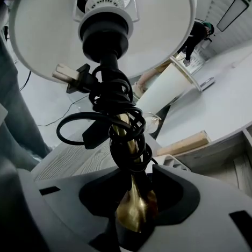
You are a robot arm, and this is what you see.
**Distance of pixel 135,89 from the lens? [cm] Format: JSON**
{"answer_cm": 130.3}

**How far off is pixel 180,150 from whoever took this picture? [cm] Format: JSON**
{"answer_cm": 25.1}

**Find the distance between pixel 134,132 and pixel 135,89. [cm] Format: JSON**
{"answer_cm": 138.2}

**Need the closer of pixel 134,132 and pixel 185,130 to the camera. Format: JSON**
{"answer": "pixel 134,132"}

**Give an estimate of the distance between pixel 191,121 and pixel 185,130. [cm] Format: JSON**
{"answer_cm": 11.1}

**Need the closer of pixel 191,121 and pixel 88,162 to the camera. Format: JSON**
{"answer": "pixel 88,162"}

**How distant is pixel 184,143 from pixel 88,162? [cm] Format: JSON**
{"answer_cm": 32.8}

